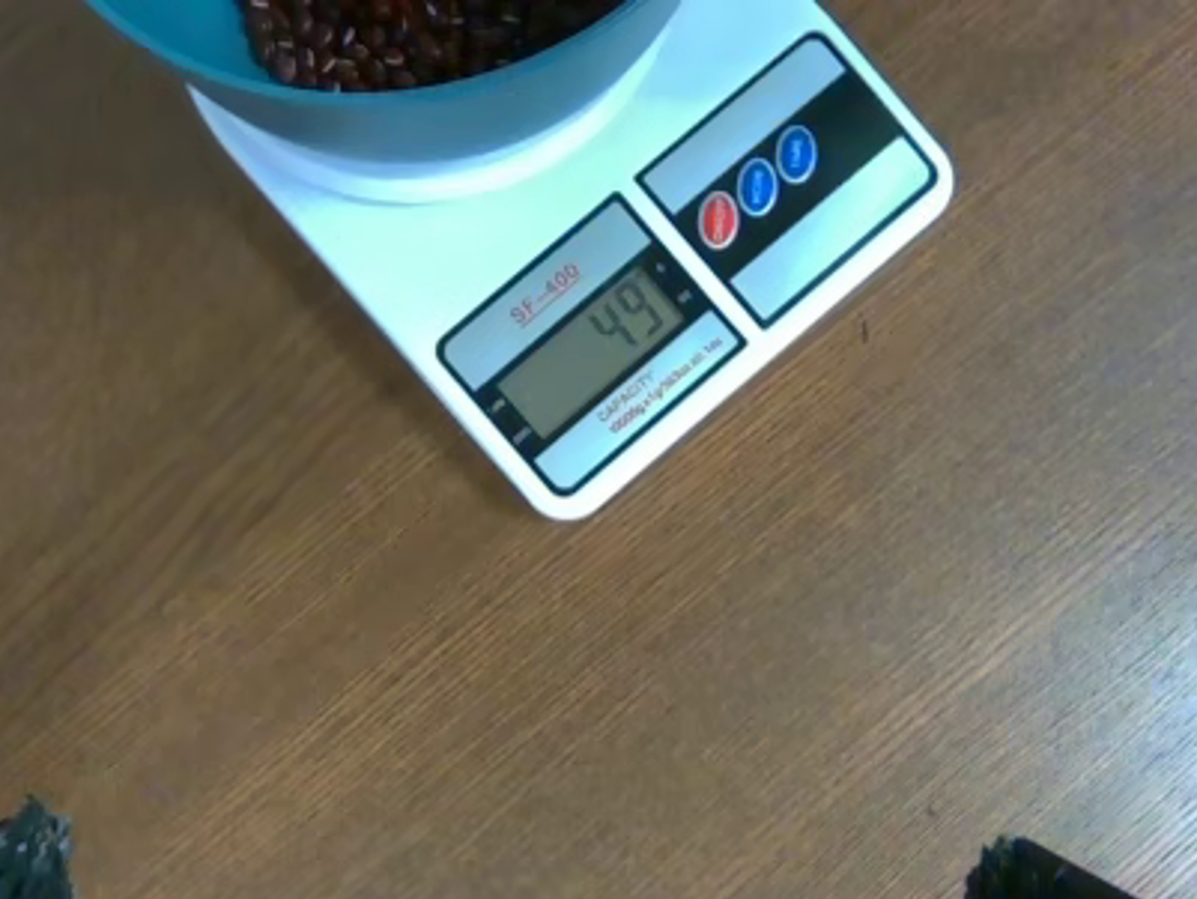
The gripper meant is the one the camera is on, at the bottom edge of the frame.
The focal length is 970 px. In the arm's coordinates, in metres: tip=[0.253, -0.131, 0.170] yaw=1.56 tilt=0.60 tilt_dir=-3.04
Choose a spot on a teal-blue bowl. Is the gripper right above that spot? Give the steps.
Teal-blue bowl: at (455, 120)
Spot straight below the gripper: (576, 747)
Error right in the picture ~ -0.023 m
Error up in the picture ~ 0.139 m
Picture right, in the arm's axes = (cos(yaw), sin(yaw)) = (cos(1.56), sin(1.56)) = (0.011, 1.000)
Picture up, in the arm's axes = (-sin(yaw), cos(yaw)) = (-1.000, 0.011)
Move = error right * picture right + error up * picture up = -0.023 * (0.011, 1.000) + 0.139 * (-1.000, 0.011) = (-0.139, -0.021) m
Goal = tip + move = (0.253, -0.131) + (-0.139, -0.021) = (0.114, -0.152) m
Length of the move = sqrt((-0.139)**2 + (-0.021)**2) = 0.141 m
Lined up (within 0.02 m)? 0.141 >= 0.02, so no
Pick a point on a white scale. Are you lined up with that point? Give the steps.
White scale: at (586, 270)
Spot straight below the gripper: (576, 747)
Error right in the picture ~ 0.004 m
Error up in the picture ~ 0.131 m
Picture right, in the arm's axes = (cos(yaw), sin(yaw)) = (cos(1.56), sin(1.56)) = (0.011, 1.000)
Picture up, in the arm's axes = (-sin(yaw), cos(yaw)) = (-1.000, 0.011)
Move = error right * picture right + error up * picture up = 0.004 * (0.011, 1.000) + 0.131 * (-1.000, 0.011) = (-0.131, 0.005) m
Goal = tip + move = (0.253, -0.131) + (-0.131, 0.005) = (0.122, -0.126) m
Length of the move = sqrt((-0.131)**2 + 0.005**2) = 0.131 m
Lined up (within 0.02 m)? 0.131 >= 0.02, so no
